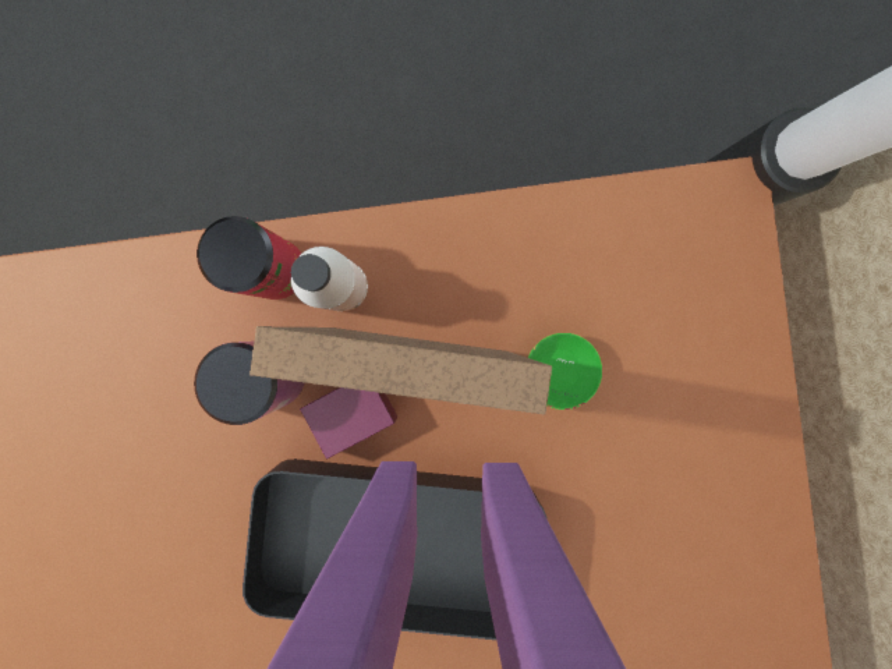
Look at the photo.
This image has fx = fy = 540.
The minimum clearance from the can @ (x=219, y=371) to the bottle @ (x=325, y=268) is 6 centimetres.
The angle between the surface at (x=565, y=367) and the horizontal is 0°.
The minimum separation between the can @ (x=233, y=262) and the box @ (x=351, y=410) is 11 centimetres.
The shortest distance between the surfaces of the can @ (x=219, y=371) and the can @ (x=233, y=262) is 4 centimetres.
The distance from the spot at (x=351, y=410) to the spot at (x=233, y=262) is 18 centimetres.
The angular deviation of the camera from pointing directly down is 1°.
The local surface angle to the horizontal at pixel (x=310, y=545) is 0°.
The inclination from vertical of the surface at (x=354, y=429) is 90°.
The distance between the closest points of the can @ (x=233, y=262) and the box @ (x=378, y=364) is 5 centimetres.
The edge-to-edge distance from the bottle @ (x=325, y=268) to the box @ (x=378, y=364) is 2 centimetres.
